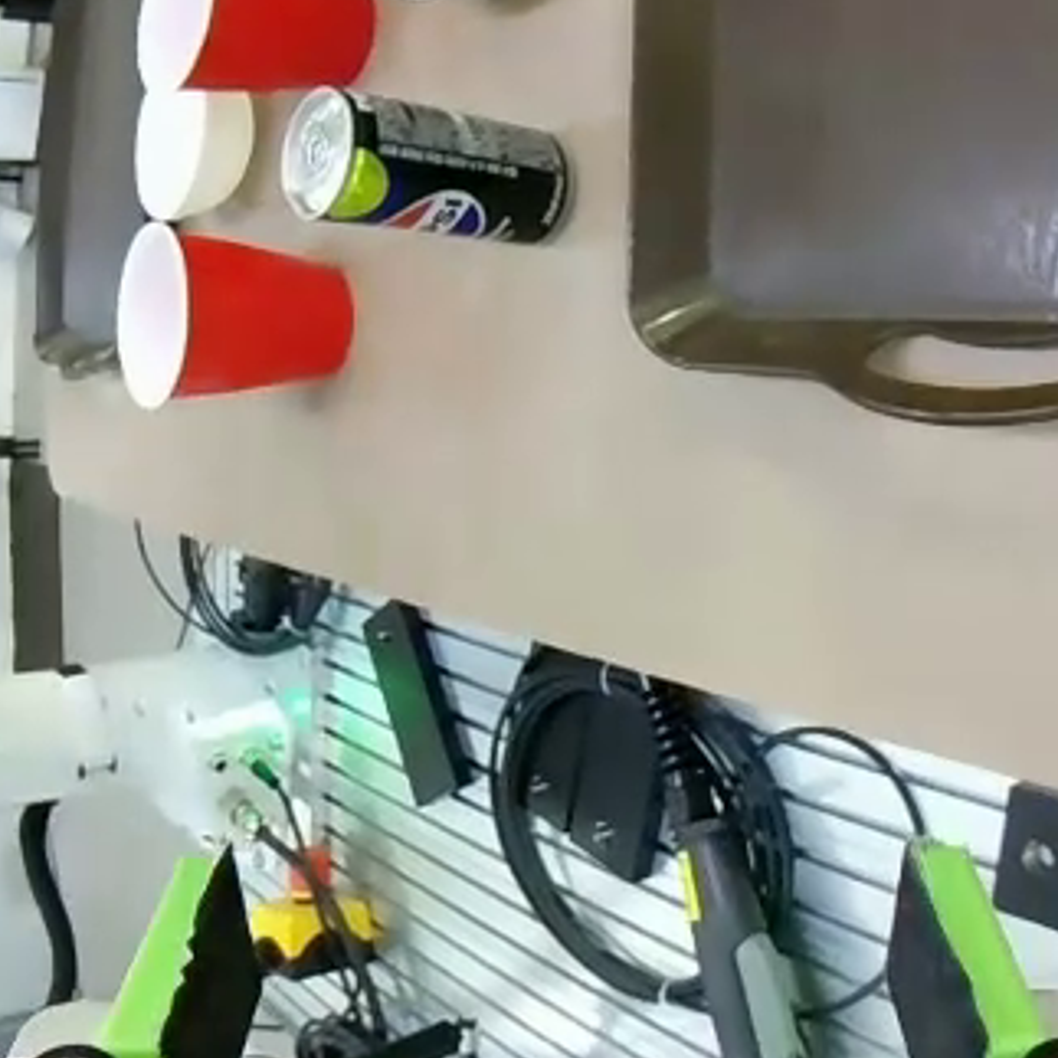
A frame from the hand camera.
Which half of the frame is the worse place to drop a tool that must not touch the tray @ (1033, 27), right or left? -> right
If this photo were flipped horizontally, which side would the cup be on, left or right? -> right
